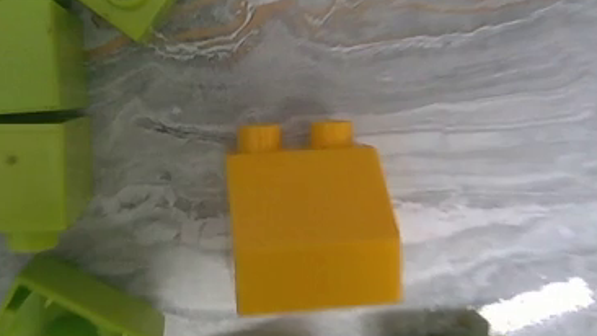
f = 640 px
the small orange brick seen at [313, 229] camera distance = 120 millimetres
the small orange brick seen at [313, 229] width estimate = 31 millimetres
